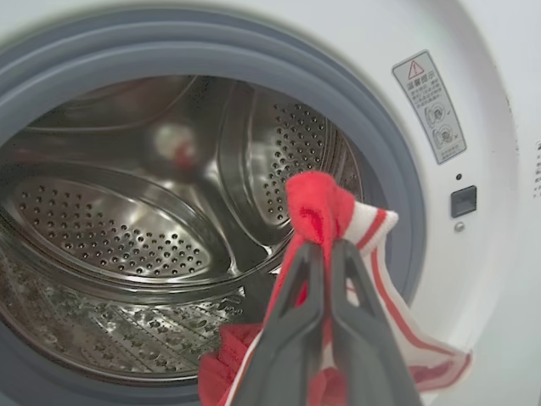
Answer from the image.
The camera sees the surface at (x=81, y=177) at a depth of 24.4in.
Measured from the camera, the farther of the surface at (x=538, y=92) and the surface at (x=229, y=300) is the surface at (x=229, y=300).
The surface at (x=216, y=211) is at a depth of 26.5in.
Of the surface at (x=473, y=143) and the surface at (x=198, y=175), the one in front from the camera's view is the surface at (x=473, y=143).
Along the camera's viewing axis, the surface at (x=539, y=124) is 10.7in out.
